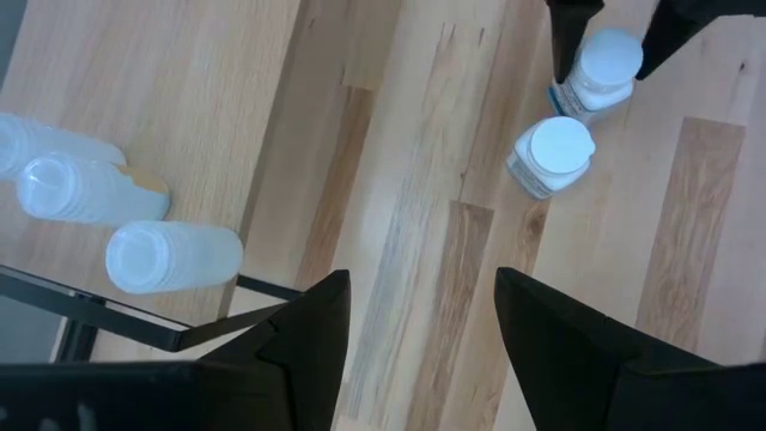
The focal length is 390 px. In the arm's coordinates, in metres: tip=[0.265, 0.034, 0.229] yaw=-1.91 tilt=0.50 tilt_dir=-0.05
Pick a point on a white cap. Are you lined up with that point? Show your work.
White cap: at (563, 145)
Going straight down, the gripper lands at: (441, 275)
Error right in the picture ≈ 0.085 m
Error up in the picture ≈ 0.088 m
Picture right, in the arm's axes = (cos(yaw), sin(yaw)) = (cos(-1.91), sin(-1.91)) = (-0.333, -0.943)
Picture up, in the arm's axes = (-sin(yaw), cos(yaw)) = (0.943, -0.333)
Move = error right · picture right + error up · picture up = 0.085 · (-0.333, -0.943) + 0.088 · (0.943, -0.333) = (0.055, -0.109) m
New position = tip + move = (0.265, 0.034) + (0.055, -0.109) = (0.320, -0.075) m
Distance to move = √(0.055² + (-0.109)²) = 0.122 m
Lined up (within 0.02 m)? 0.122 ≥ 0.02, so no
